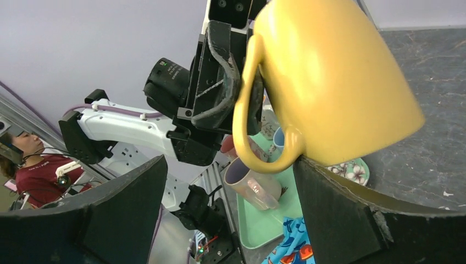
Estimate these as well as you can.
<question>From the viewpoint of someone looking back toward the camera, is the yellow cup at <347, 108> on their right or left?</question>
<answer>left</answer>
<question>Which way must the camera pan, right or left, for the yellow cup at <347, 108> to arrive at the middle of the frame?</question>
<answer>right</answer>
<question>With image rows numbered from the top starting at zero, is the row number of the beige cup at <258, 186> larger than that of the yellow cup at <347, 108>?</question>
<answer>yes</answer>
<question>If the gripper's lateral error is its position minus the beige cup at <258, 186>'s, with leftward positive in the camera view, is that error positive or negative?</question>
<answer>positive</answer>
